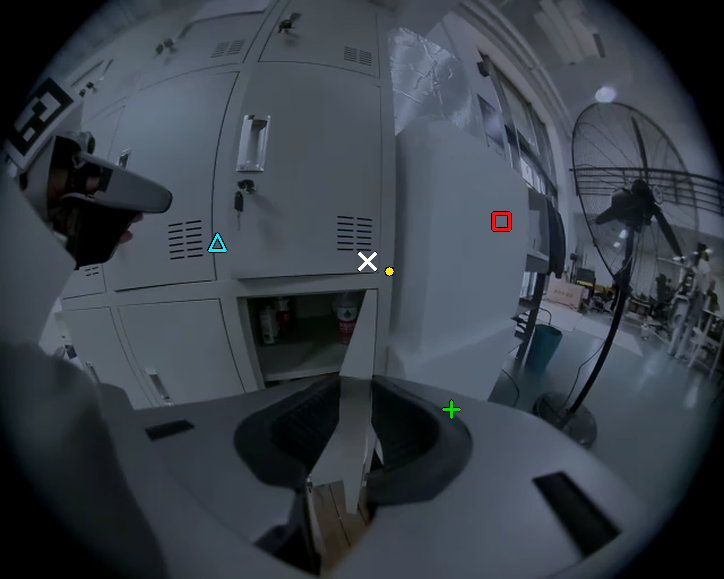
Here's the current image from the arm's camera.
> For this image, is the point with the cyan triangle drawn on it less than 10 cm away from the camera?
No
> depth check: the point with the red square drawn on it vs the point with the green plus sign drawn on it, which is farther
point with the red square drawn on it
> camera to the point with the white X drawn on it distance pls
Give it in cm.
31.1
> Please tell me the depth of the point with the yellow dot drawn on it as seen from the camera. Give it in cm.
33.4
